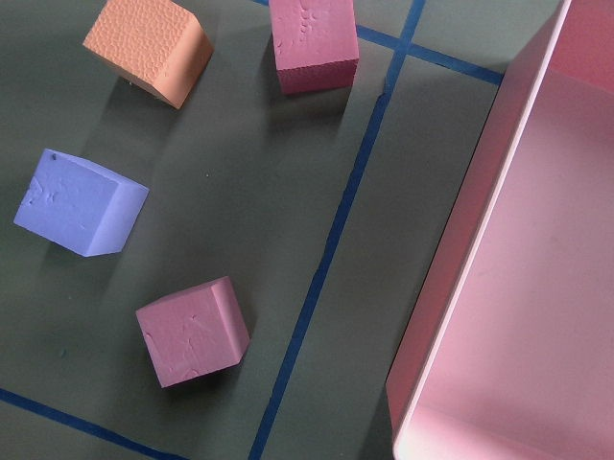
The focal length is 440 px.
Operator: Kindly provide the distance between the spot at column 415, row 35 and the spot at column 5, row 305. In cm, please.
Robot: roughly 42.1cm
Operator: Camera-to-spot at column 539, row 254 range in cm?
Robot: That's 36.8cm.
Operator: What's the camera depth reading for the spot at column 415, row 35 in cm?
Robot: 37.3cm from the camera.
Operator: Find the depth of the spot at column 150, row 213. In cm, please.
Robot: Around 38.0cm.
Operator: What is the distance between the camera and the spot at column 249, row 399 in cm?
Robot: It's 37.8cm away.
Operator: what depth is the spot at column 515, row 413 at
In cm, please.
Robot: Somewhere near 36.9cm.
Operator: How far is the spot at column 249, row 399 located from the spot at column 515, row 413 in cm?
Robot: 22.3cm or so.
Operator: Camera-to-spot at column 227, row 169 range in cm?
Robot: Close to 37.8cm.
